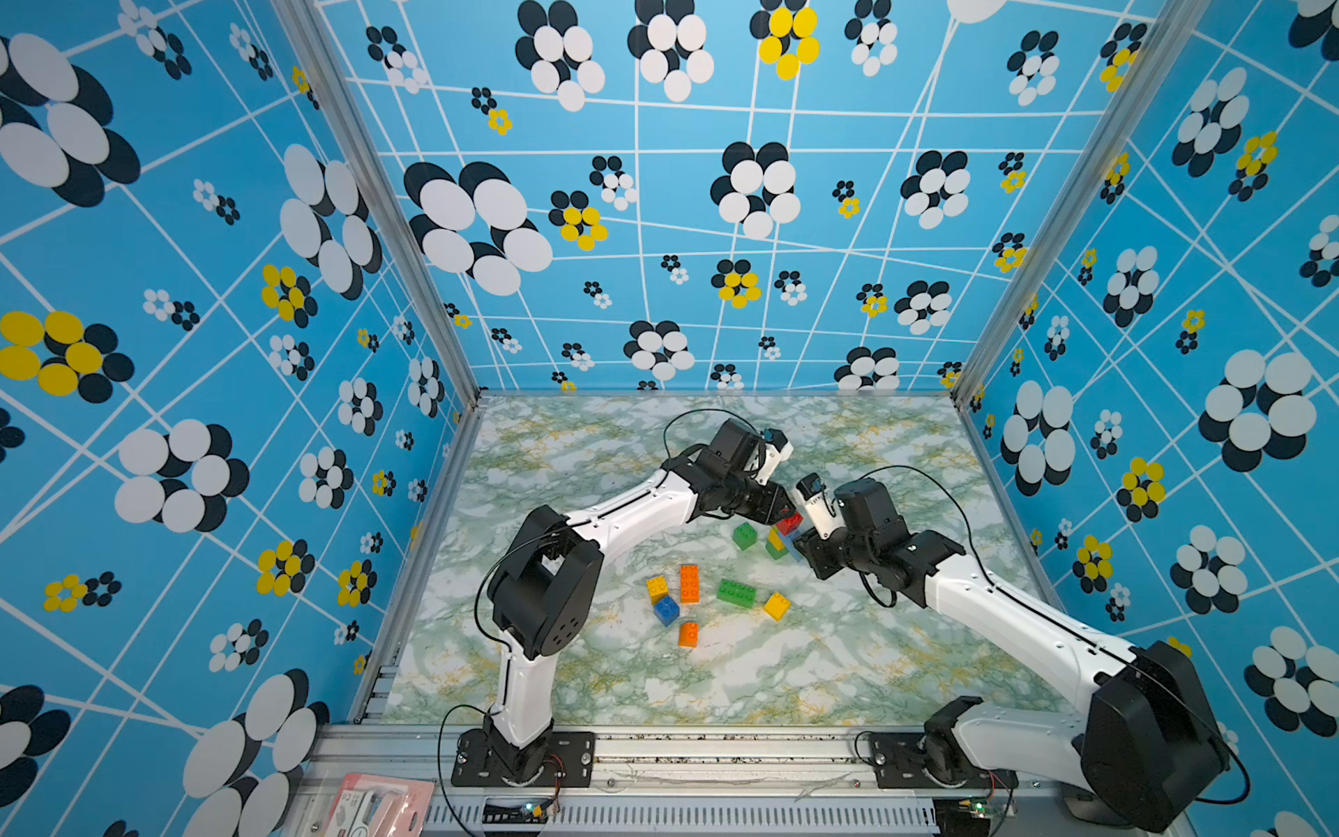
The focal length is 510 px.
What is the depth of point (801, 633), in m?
0.874
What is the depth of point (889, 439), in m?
1.147
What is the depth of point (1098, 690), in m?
0.426
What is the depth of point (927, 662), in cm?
84.1
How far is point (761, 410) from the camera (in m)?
1.195
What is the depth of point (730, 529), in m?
0.989
